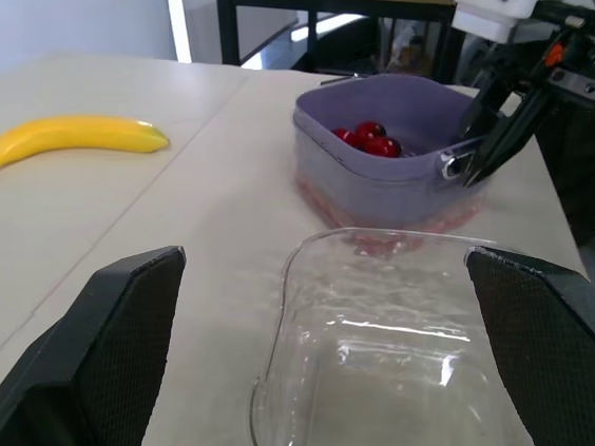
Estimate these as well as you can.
In terms of distance to the camera, between the point at 100,251 and the point at 548,94 the larger belongs to the point at 100,251.
The estimated depth of the point at 100,232 from the camera is 344 millimetres.
From the lens, the point at 507,284 is about 85 millimetres away.
The camera is separated from the point at 432,349 by 262 millimetres.
The point at 372,226 lies at roughly 312 millimetres from the camera.
